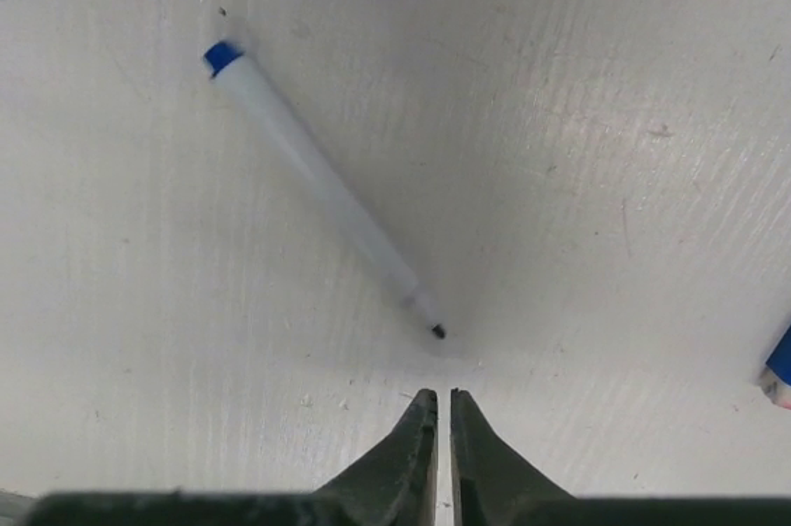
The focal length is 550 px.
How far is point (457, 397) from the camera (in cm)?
14.4
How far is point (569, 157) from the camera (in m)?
0.134
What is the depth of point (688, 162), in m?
0.134
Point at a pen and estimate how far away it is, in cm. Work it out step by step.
Pixel: (238, 74)
Opposite edges: (212, 46), (440, 317)
Size in pixels = sqrt((440 - 212)^2 + (317 - 46)^2) = 354 px
Actual size ≈ 8.6 cm
Distance from the camera = focal length * actual size / size in pixels = 550 * 8.6 / 354 = 13.4 cm
